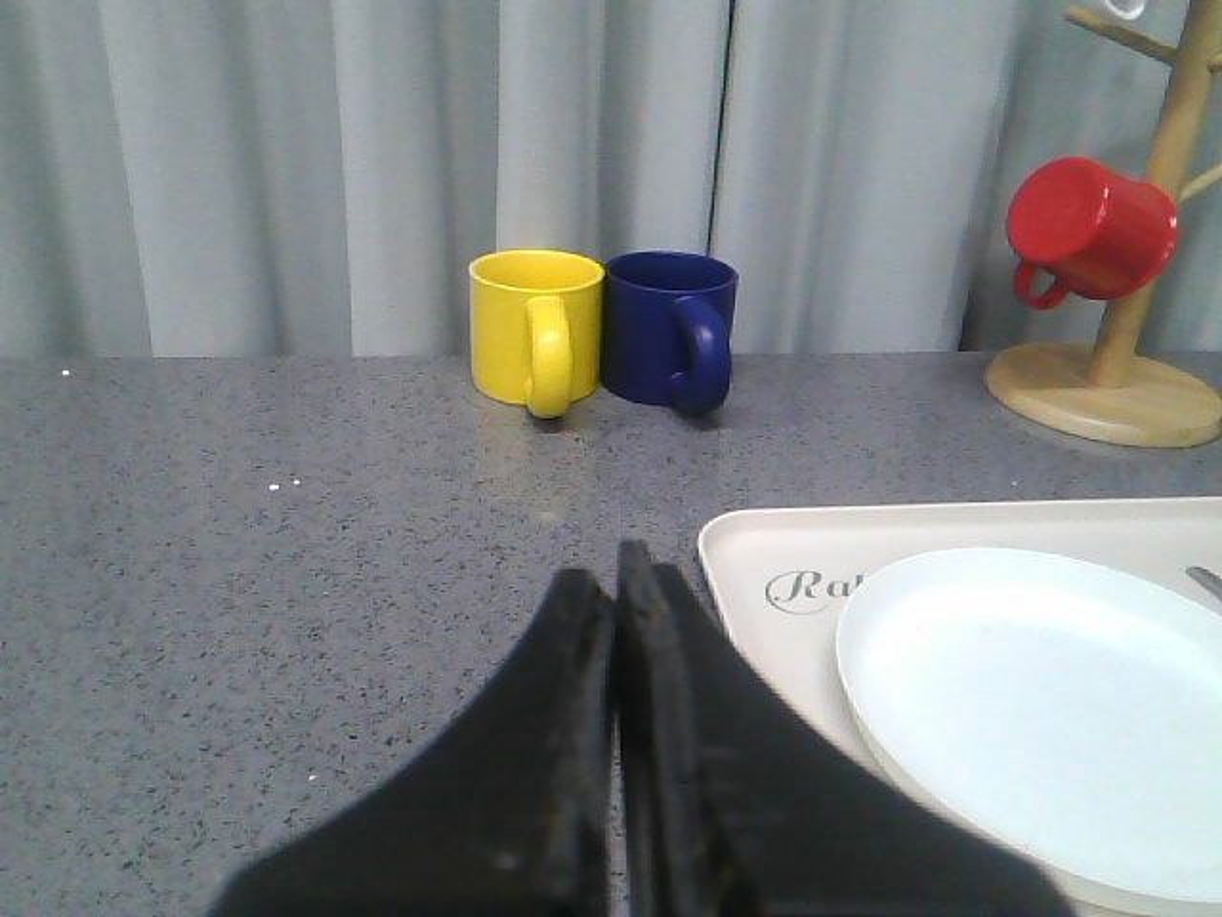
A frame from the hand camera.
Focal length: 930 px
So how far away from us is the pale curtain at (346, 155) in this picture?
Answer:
About 617 millimetres from the camera.
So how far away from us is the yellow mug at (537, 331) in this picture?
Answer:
About 559 millimetres from the camera.
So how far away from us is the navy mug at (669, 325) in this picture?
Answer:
About 587 millimetres from the camera.
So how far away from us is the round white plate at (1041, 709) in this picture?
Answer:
About 375 millimetres from the camera.
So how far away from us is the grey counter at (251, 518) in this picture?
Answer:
About 481 millimetres from the camera.
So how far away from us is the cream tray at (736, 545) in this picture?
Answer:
About 471 millimetres from the camera.
